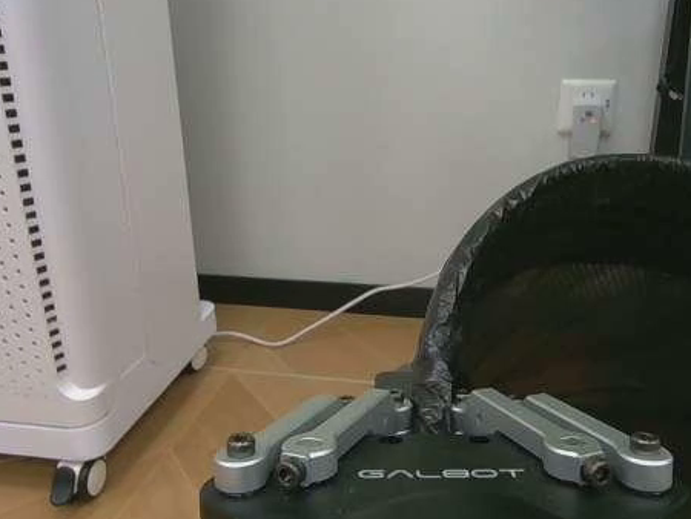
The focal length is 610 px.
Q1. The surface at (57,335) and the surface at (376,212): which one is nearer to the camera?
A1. The nearer one is the surface at (57,335).

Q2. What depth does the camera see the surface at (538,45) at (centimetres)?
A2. Roughly 92.4 centimetres from the viewpoint.

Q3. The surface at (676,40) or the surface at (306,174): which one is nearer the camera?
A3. I'd say the surface at (676,40).

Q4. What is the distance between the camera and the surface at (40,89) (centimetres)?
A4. About 57.1 centimetres.

